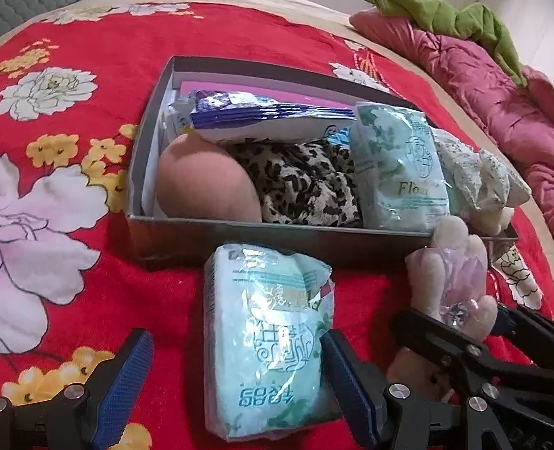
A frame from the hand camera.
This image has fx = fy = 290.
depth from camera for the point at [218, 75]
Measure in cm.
26.9 centimetres.
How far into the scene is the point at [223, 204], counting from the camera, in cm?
11.6 centimetres.
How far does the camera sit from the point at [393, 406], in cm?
6.7 centimetres.
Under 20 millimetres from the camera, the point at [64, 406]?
No.
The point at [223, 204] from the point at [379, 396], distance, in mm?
91 millimetres.
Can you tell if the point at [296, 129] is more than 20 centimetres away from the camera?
No.
